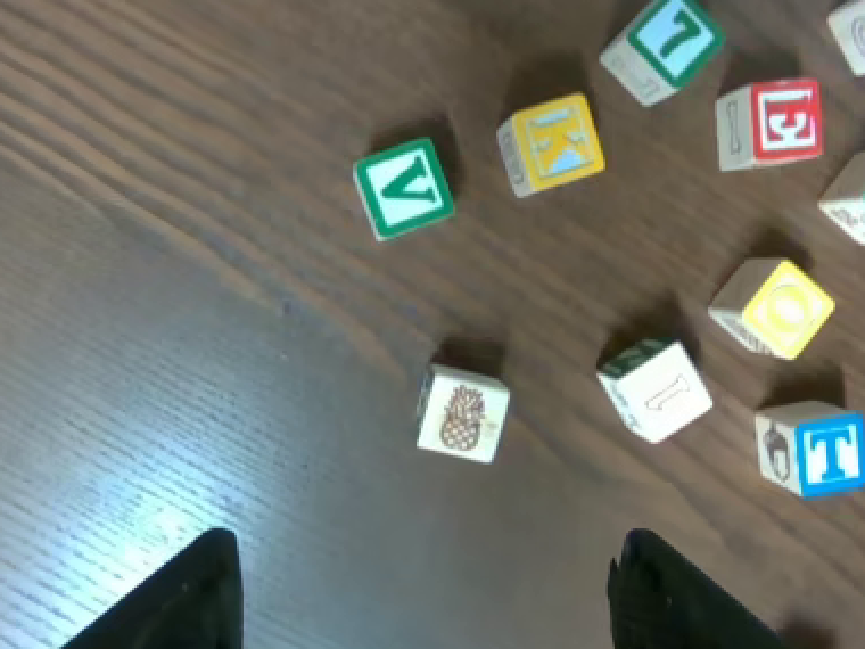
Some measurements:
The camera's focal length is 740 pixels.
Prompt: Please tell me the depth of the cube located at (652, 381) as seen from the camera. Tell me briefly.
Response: About 290mm from the camera.

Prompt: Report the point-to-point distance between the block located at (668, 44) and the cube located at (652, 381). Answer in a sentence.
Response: It's about 130mm.

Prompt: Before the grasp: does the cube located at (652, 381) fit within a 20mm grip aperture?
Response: No

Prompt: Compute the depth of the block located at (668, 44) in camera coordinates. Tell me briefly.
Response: Estimated at 282mm.

